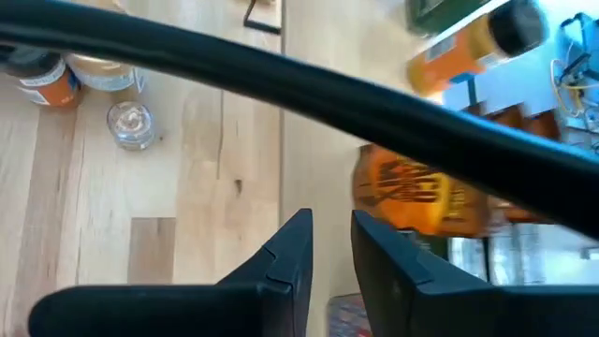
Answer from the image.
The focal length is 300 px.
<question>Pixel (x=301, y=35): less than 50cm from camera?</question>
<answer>yes</answer>
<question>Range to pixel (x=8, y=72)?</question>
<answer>22.2cm</answer>
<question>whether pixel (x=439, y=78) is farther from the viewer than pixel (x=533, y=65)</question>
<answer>no</answer>
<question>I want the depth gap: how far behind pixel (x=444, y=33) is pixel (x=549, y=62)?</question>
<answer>202.3cm</answer>
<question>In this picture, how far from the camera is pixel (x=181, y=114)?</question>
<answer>35.6cm</answer>
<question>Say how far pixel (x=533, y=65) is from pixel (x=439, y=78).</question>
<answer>261.3cm</answer>
